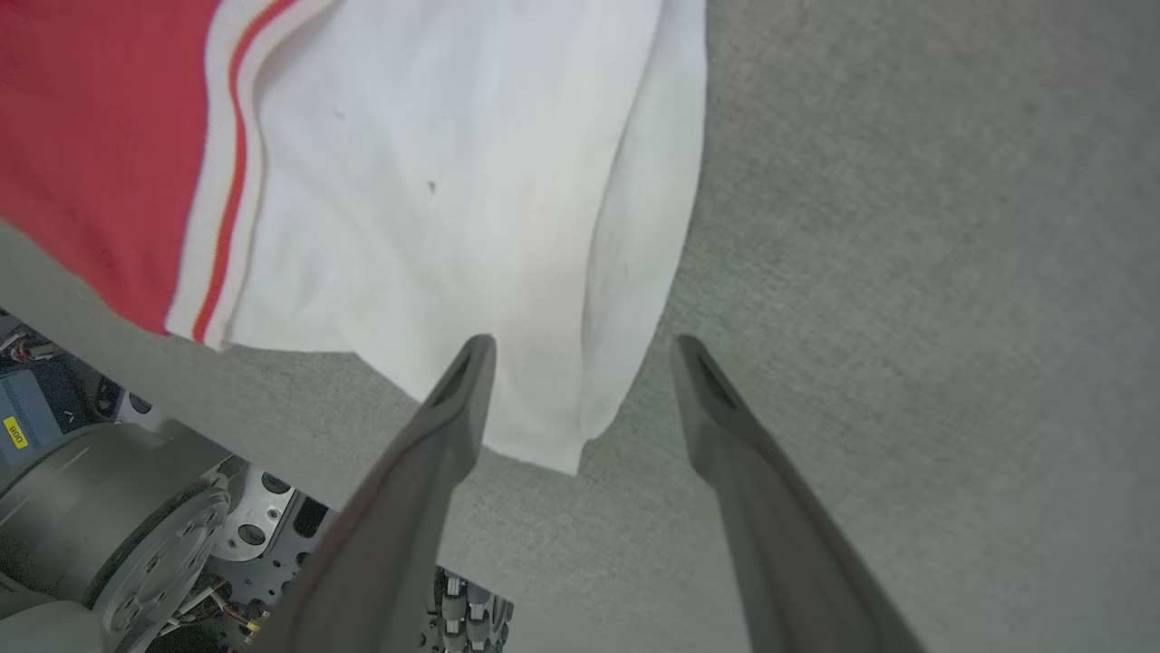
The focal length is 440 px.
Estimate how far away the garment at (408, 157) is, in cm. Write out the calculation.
Physical span ≈ 12.9 cm
Edge pixels: (207, 86), (679, 254)
Apparent span = √((679 − 207)² + (254 − 86)²) = 501 px
Depth = focal length × physical span / apparent span = 440 × 12.9 / 501 = 11.3 cm
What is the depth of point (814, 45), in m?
0.102
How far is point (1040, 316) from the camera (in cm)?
11.7
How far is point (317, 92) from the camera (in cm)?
11.0
